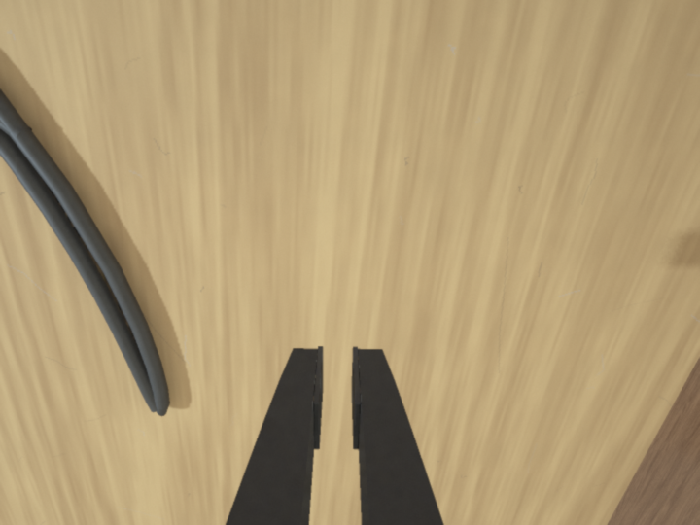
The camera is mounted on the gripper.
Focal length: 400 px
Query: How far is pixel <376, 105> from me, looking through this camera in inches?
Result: about 5.7 inches
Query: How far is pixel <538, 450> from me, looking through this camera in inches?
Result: about 8.6 inches
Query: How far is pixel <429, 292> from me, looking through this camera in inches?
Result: about 7.0 inches
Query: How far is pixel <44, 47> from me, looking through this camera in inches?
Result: about 5.4 inches
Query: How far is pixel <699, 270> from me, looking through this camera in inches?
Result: about 6.8 inches
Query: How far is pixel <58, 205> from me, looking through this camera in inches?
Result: about 6.2 inches
